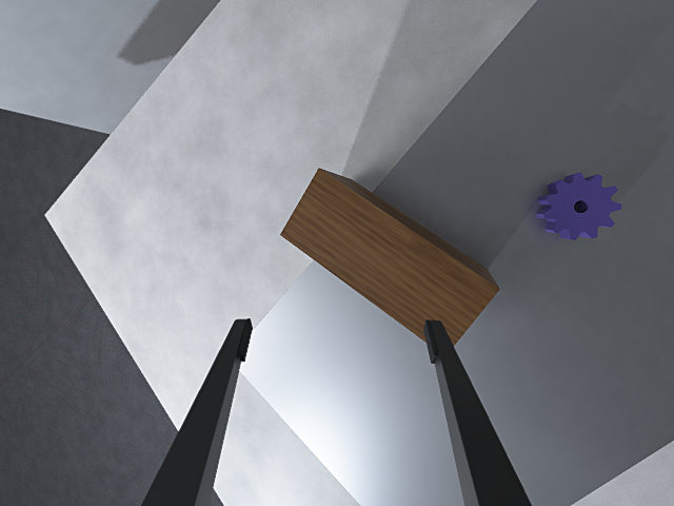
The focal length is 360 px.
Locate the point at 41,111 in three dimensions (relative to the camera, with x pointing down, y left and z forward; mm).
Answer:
(-205, 428, 515)

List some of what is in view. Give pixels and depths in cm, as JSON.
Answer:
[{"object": "block", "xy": [389, 256], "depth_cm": 21.9}, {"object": "gear", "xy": [588, 207], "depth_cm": 23.1}]

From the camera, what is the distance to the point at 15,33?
414mm

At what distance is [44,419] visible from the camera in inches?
62.78

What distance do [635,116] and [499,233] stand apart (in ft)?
0.37

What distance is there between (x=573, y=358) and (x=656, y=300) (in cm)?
6.6

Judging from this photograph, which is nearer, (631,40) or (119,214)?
(631,40)

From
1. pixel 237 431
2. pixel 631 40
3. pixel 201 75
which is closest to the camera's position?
pixel 631 40

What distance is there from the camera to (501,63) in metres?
0.26

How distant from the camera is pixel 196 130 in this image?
34.3cm

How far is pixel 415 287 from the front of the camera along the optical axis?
0.707 feet

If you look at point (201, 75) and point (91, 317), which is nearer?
point (201, 75)

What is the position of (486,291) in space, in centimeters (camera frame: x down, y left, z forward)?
(2.2, -8.5, 20.3)

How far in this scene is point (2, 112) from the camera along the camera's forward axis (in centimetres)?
147.9

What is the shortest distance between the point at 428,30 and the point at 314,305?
0.24 meters

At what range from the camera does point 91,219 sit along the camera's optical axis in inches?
15.63

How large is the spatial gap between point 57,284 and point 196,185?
154.1 cm

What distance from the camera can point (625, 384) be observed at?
9.98 inches
